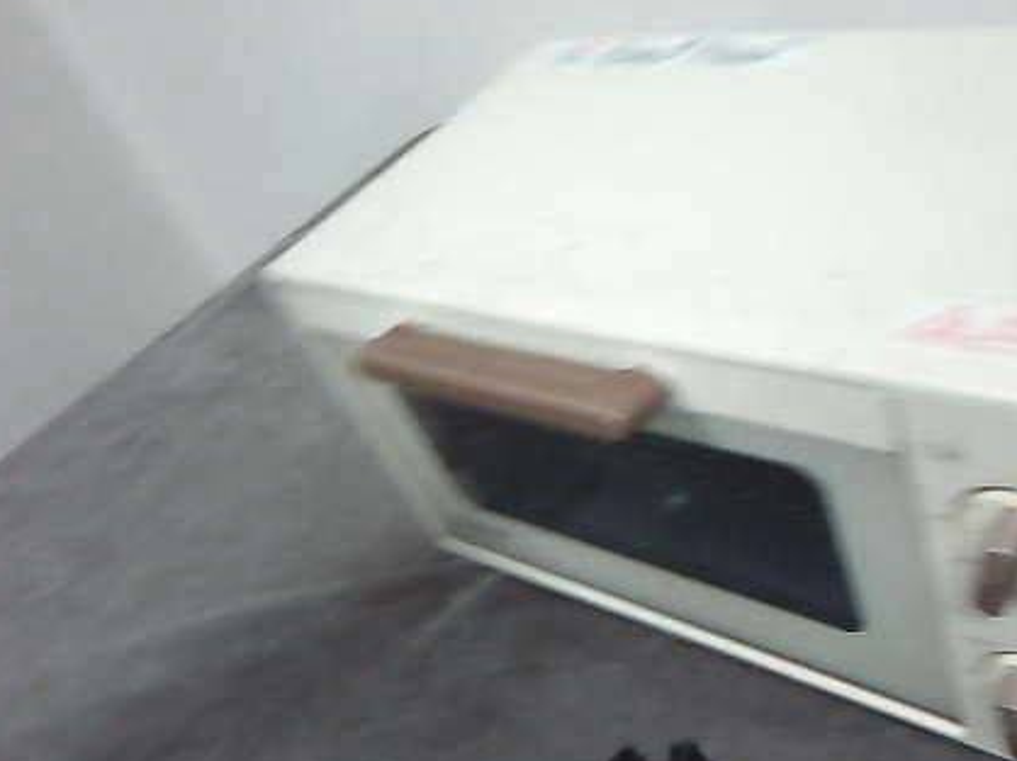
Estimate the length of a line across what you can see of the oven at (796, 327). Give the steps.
True size ~ 27.0 cm
Endpoints: (680, 636), (907, 33)
Size in the image = sqrt((907 - 680)**2 + (636 - 33)**2) = 644 px
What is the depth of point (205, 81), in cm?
123.7
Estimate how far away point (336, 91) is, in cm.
112.2
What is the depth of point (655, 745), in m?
0.49
